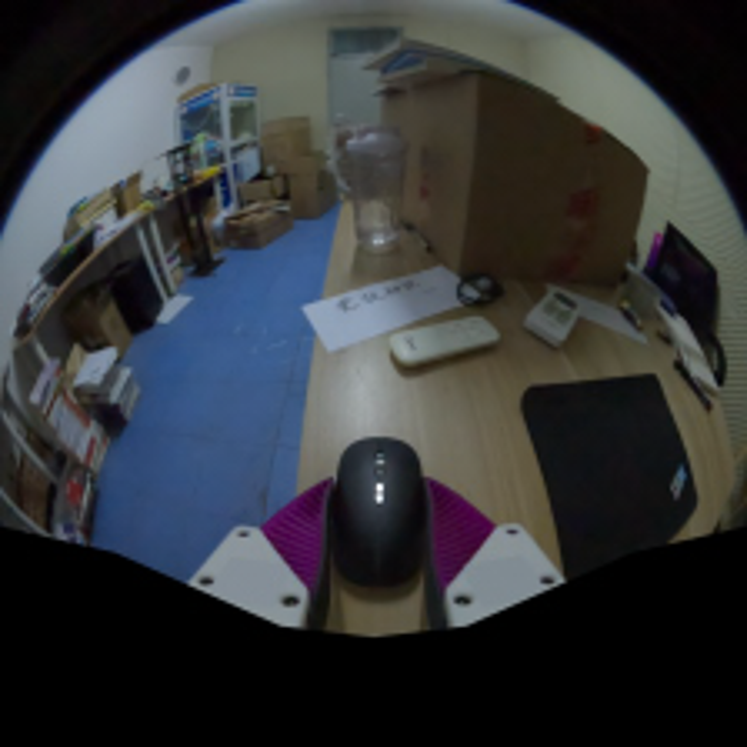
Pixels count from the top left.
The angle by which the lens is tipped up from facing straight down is 41°.
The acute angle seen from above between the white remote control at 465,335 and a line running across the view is 18°.
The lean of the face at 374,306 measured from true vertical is 89°.
